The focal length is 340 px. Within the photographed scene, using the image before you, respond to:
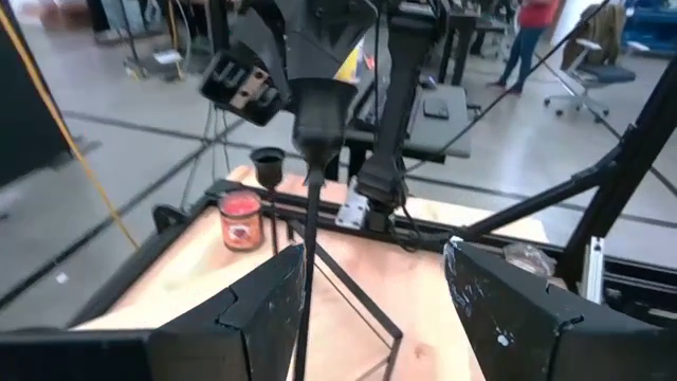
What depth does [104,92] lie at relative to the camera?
3.451 m

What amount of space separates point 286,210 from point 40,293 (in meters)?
1.468

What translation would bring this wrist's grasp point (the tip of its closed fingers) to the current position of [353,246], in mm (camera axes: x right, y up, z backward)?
(15, -83, -559)

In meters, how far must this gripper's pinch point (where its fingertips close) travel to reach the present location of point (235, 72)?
0.186

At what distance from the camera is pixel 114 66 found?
409.3 cm

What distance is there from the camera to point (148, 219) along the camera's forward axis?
1934mm

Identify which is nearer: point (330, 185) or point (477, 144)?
point (330, 185)

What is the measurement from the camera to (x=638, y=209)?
7.864 feet

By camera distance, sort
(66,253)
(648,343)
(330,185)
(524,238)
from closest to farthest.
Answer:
(648,343) < (524,238) < (330,185) < (66,253)

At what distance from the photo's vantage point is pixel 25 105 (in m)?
2.063

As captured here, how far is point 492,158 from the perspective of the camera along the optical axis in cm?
286.3

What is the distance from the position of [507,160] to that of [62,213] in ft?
10.252

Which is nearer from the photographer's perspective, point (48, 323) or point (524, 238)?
point (524, 238)

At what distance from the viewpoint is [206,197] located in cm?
73.7

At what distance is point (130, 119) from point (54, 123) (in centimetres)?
76.7

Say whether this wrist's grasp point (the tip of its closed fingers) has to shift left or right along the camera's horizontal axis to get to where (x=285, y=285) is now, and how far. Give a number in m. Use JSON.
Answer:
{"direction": "left", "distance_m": 0.023}

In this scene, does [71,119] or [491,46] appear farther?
[491,46]

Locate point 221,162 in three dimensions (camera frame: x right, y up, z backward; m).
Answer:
(-0.879, 0.230, -2.516)

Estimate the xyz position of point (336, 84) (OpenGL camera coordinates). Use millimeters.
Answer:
(-2, 55, -172)

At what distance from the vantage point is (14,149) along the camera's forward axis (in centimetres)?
203.8

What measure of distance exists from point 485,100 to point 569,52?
1.064 metres

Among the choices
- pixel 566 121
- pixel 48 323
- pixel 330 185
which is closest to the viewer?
pixel 330 185

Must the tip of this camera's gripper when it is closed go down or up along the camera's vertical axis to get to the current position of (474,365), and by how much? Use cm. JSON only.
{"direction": "down", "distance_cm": 22.4}

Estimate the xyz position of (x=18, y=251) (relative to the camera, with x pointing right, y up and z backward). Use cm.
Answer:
(-158.7, -28.3, -166.8)

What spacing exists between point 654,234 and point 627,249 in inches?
12.50

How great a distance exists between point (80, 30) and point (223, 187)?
18.336ft

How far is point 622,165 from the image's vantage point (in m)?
0.504
